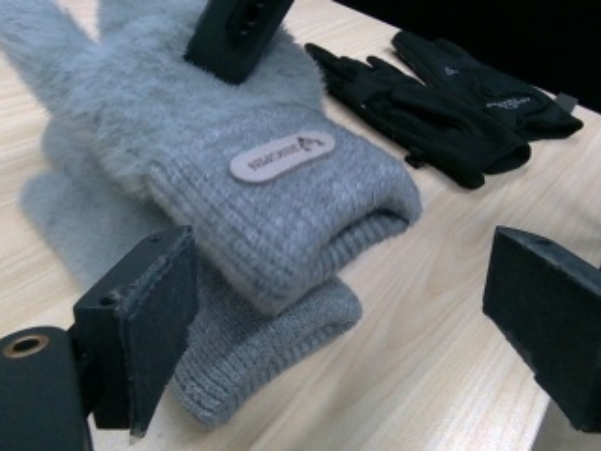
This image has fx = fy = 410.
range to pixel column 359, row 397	171 millimetres
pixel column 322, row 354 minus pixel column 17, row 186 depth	-45 millimetres
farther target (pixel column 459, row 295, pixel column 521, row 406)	pixel column 459, row 295
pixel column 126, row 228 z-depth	187 millimetres
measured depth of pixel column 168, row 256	82 millimetres
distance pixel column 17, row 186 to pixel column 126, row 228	92 millimetres
